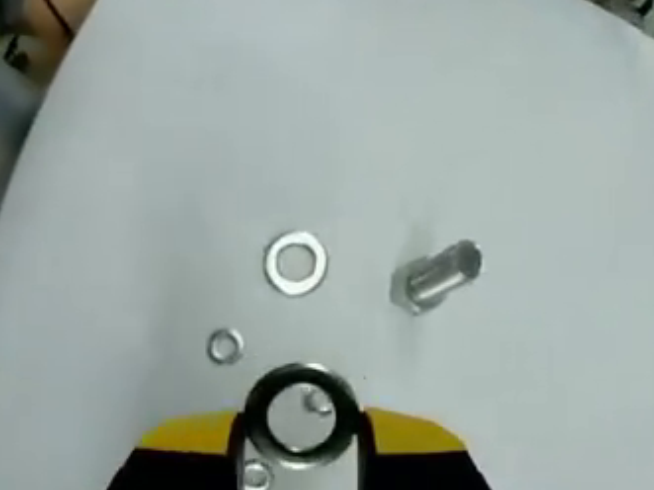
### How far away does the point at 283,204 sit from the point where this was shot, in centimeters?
Roughly 24.0 centimeters from the viewpoint.

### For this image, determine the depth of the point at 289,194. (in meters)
0.242 meters or so.

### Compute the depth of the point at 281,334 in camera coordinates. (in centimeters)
Its depth is about 21.9 centimeters.

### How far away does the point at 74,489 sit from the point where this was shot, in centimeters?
Approximately 17.4 centimeters.

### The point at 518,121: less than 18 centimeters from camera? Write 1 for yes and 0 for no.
0

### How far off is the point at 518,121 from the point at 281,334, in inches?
It comes to 9.2 inches.

